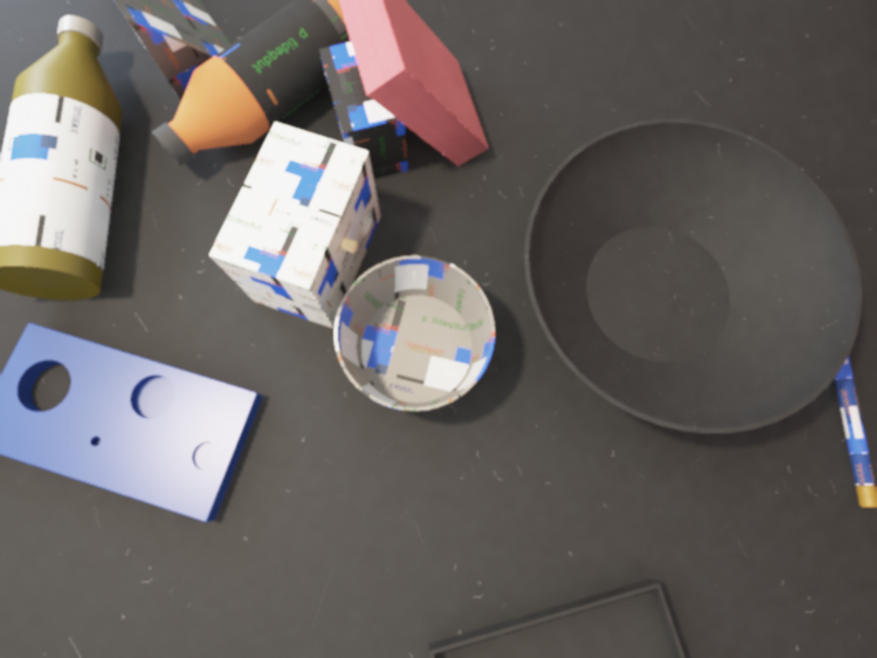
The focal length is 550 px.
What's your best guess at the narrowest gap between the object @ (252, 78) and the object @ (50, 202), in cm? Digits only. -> 3.1
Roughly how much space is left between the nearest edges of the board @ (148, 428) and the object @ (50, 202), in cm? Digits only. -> 2.1
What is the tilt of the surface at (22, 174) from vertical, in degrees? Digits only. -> 90
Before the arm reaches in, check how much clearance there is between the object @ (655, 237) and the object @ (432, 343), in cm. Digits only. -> 2.7
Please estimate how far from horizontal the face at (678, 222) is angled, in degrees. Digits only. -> 35
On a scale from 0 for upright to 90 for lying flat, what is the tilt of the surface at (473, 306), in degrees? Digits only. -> 12
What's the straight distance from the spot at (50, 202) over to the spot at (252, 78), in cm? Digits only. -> 16.3
